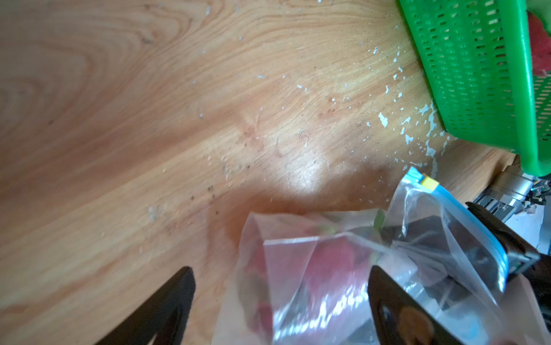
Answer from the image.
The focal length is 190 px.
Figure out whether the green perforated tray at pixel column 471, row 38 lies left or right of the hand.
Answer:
Right.
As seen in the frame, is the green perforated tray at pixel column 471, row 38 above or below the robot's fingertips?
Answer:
Above.
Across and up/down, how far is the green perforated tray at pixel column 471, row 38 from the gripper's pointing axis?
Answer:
Right: 174 mm and up: 106 mm.
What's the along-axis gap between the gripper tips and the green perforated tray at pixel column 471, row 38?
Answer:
Approx. 142 mm.
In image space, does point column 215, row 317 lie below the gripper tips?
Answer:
Yes.
